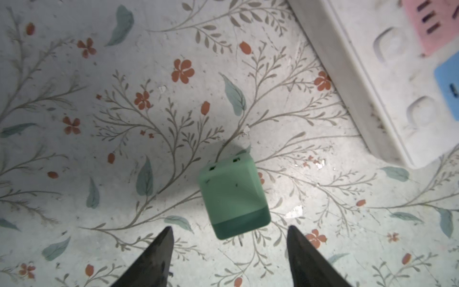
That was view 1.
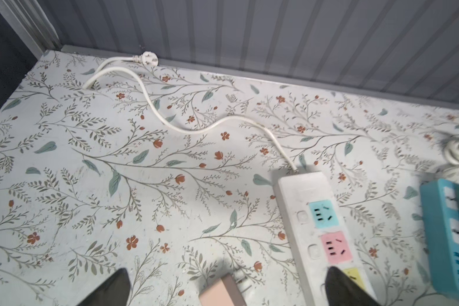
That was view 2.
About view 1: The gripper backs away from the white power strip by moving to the left.
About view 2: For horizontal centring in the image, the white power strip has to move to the left.
